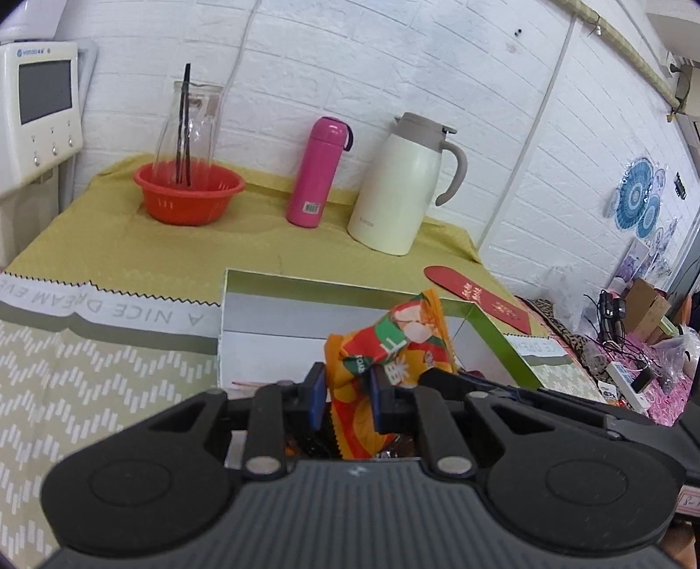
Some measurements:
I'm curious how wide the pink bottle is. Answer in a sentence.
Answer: For the pink bottle, the width is 65 millimetres.
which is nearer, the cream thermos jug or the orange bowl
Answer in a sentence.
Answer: In this photo, of the cream thermos jug and the orange bowl, the one closer to the camera is the orange bowl.
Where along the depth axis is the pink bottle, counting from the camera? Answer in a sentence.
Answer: The pink bottle lies at roughly 537 millimetres from the camera.
